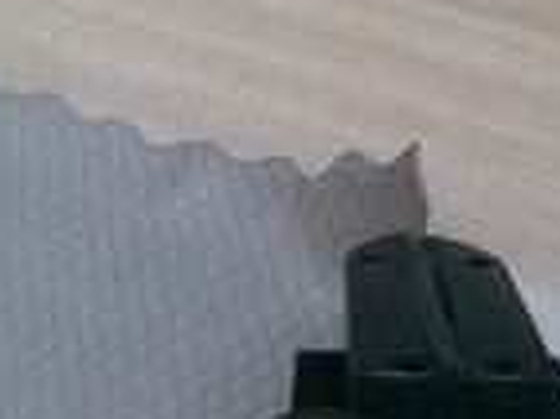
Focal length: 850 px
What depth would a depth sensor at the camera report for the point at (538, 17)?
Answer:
6.6 in
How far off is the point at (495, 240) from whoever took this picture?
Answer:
5.6 in
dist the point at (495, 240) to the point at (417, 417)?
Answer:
2.8 in
